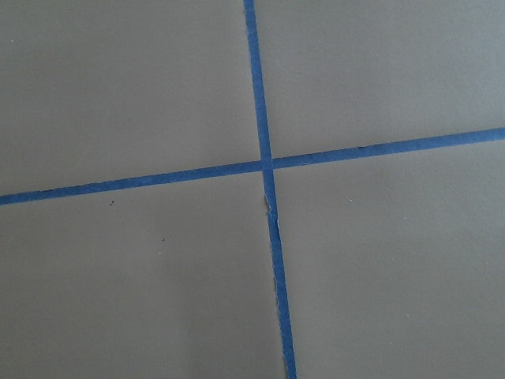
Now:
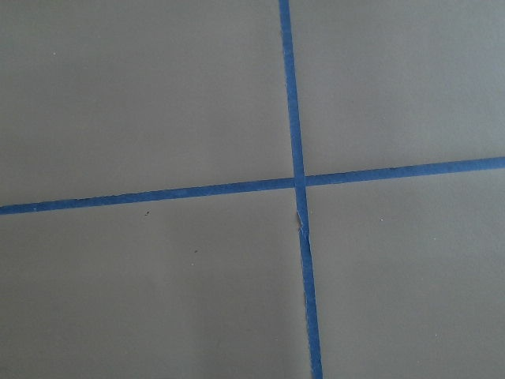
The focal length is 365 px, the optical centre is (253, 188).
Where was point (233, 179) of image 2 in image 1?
[199, 164]
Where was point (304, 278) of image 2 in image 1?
[274, 263]
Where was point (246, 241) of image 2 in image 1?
[214, 227]
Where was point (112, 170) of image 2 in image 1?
[75, 159]
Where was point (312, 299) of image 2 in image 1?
[283, 284]
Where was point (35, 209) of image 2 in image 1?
out of view
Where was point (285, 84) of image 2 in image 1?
[249, 65]
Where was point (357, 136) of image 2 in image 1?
[324, 115]
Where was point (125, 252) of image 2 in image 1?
[91, 243]
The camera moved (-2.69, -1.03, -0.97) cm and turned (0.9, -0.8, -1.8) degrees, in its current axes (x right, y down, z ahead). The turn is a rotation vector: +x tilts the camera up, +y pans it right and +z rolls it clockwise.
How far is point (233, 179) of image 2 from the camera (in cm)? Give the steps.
In image 1: (199, 164)
Lens distortion: small
Corrected for the turn = (199, 164) rotated by (-0.9, 0.8, 1.8) degrees = (205, 168)
Disparity in x = 205 − 233 = -28 px
Pixels from centre = 205 − 253 = -48 px
Depth = (focal length × move right − pixels from centre × move ahead) / disparity = (365 × (-2.69) − (-48) × (-0.97)) / (-28) = (-981.85 − 46.56) / (-28) = -1028.41 / (-28) = 36.7 cm
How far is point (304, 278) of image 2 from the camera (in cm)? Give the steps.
In image 1: (274, 263)
Lens distortion: small
Corrected for the turn = (274, 263) rotated by (-0.9, 0.8, 1.8) degrees = (277, 270)
Disparity in x = 277 − 304 = -27 px
Pixels from centre = 277 − 253 = 24 px
Depth = (focal length × move right − pixels from centre × move ahead) / disparity = (365 × (-2.69) − 24 × (-0.97)) / (-27) = (-981.85 − (-23.28)) / (-27) = -958.57 / (-27) = 35.5 cm
